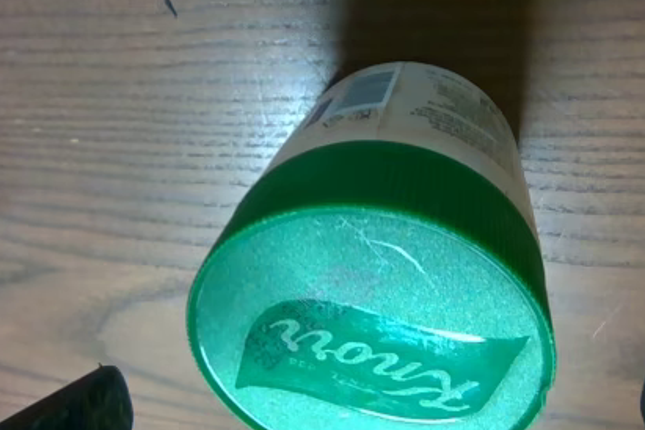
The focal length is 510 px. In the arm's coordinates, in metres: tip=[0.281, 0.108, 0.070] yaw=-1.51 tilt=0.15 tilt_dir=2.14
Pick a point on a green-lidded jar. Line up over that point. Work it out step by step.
Green-lidded jar: pixel (371, 336)
Spot straight below the gripper: (375, 399)
Gap right in the picture ≈ -0.001 m
Gap up in the picture ≈ 0.015 m
Picture right, in the arm's axes = (cos(yaw), sin(yaw)) = (cos(-1.51), sin(-1.51)) = (0.061, -0.998)
Picture up, in the arm's axes = (-sin(yaw), cos(yaw)) = (0.998, 0.061)
Move = gap right * picture right + gap up * picture up = -0.001 * (0.061, -0.998) + 0.015 * (0.998, 0.061) = (0.015, 0.002) m
Goal = tip + move = (0.281, 0.108) + (0.015, 0.002) = (0.296, 0.110) m
Length of the move = sqrt(0.015^2 + 0.002^2) = 0.015 m
Lined up already (within 0.02 m)? 0.015 < 0.02, so yes
